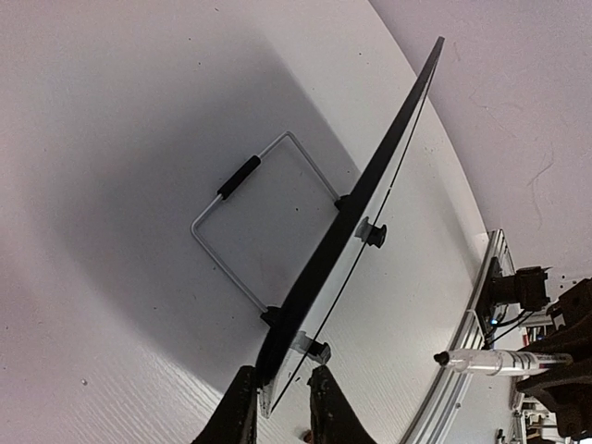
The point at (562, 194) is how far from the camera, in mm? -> About 531 mm
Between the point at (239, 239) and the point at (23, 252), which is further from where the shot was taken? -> The point at (239, 239)
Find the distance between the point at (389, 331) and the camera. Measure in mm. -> About 365 mm
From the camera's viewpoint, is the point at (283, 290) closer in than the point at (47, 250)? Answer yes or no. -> No
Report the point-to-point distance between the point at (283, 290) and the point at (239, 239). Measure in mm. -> About 64 mm
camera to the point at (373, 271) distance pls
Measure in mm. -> About 369 mm
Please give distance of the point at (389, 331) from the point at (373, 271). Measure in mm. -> About 82 mm
